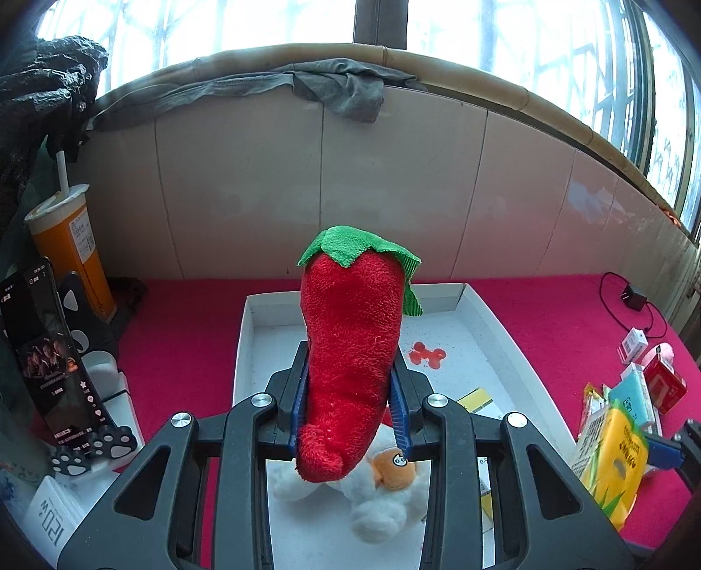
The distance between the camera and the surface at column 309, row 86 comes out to 22 centimetres.
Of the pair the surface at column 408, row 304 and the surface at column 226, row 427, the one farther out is the surface at column 408, row 304.
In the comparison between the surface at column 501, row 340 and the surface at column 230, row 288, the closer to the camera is the surface at column 501, row 340.
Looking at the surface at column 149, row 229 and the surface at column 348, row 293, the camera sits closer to the surface at column 348, row 293.
